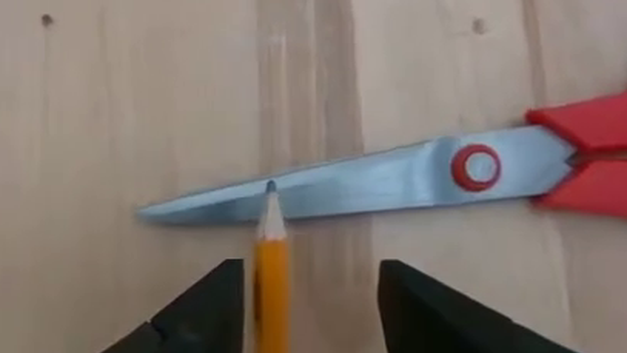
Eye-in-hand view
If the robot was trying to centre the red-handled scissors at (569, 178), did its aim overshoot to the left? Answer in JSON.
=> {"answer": "yes"}
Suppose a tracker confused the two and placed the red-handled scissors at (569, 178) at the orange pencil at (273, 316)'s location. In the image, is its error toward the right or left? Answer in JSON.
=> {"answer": "left"}
